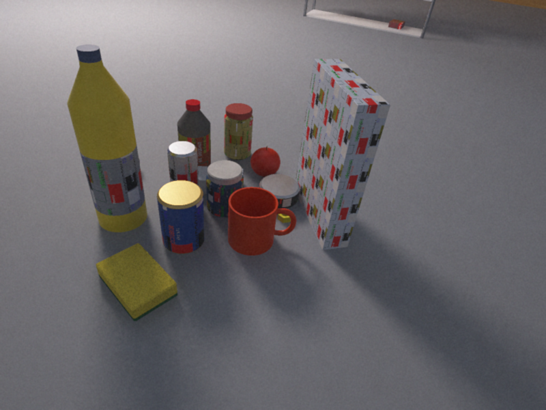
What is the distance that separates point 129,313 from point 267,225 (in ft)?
0.826

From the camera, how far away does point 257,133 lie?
102.1 cm

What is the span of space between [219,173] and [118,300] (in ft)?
0.900

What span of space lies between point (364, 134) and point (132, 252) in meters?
0.409

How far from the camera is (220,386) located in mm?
488

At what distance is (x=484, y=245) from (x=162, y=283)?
2.016 ft

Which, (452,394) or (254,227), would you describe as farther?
(254,227)

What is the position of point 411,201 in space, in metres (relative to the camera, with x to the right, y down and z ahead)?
(0.309, -0.007, 0.841)

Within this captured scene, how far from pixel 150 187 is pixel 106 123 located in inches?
10.07

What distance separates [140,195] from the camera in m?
0.678

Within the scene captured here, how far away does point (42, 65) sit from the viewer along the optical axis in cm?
124.6

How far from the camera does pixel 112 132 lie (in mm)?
568

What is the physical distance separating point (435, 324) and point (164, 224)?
46.1 cm

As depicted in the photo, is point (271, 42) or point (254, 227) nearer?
point (254, 227)

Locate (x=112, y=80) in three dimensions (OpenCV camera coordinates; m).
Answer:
(-0.236, -0.184, 0.556)

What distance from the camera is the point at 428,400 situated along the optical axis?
0.498 m

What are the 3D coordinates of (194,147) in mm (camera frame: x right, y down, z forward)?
(-141, -103, 681)

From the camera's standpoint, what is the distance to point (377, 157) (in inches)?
38.56

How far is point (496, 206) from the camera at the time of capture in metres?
0.856

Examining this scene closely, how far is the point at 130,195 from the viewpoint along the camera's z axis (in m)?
0.652

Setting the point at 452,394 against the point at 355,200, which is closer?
the point at 452,394

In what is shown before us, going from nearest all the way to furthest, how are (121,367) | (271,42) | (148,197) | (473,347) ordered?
(121,367) → (473,347) → (148,197) → (271,42)

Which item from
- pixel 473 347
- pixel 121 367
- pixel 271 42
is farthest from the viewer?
pixel 271 42
